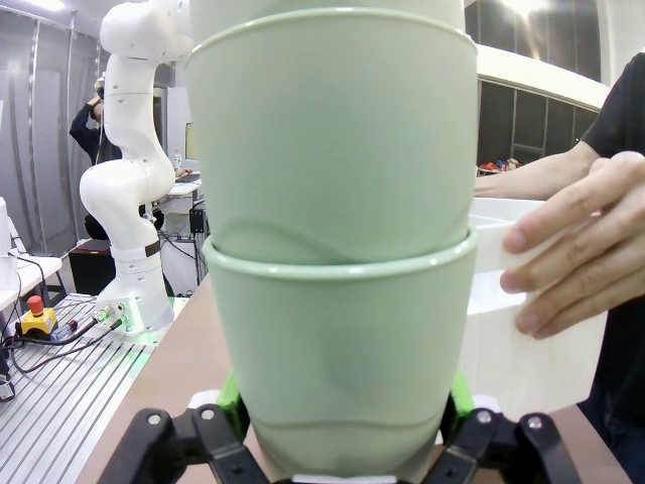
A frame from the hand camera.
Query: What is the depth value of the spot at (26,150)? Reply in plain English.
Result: The distance between the lens and the spot at (26,150) is 252.1 centimeters.
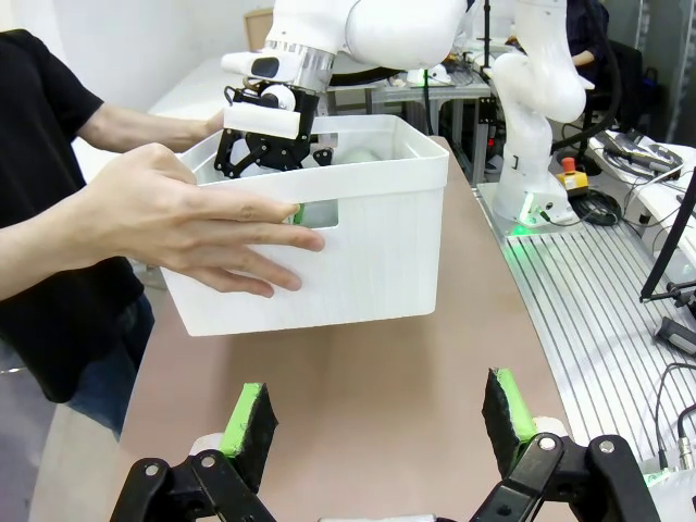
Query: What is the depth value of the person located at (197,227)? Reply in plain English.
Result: The distance between the lens and the person located at (197,227) is 25.5 centimeters.
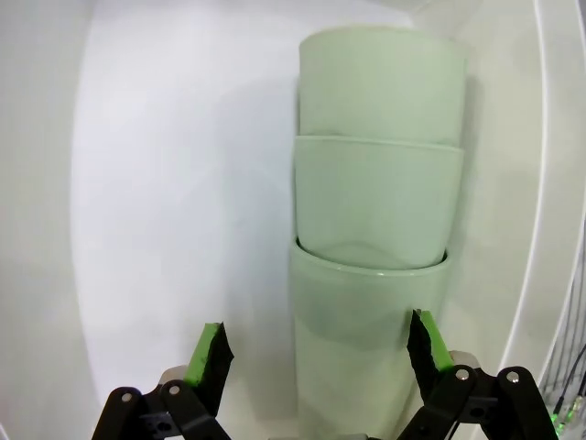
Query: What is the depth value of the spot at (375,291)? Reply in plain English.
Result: The distance between the lens and the spot at (375,291) is 14.1 centimeters.
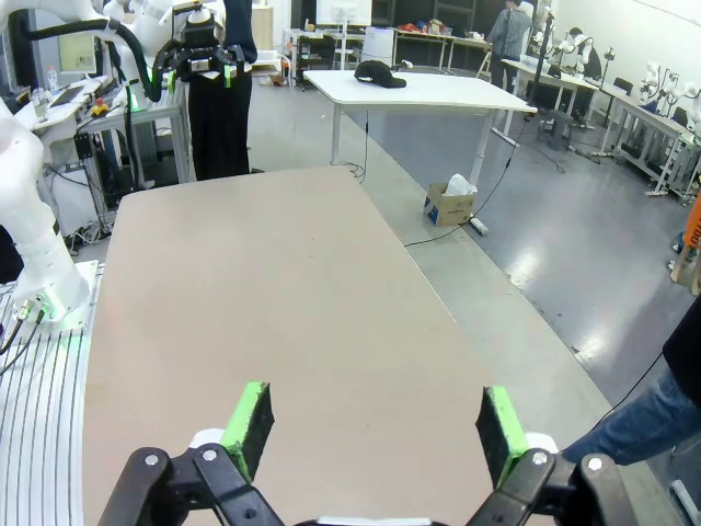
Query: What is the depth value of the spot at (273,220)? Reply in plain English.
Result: The distance between the lens and the spot at (273,220) is 84.0 centimeters.
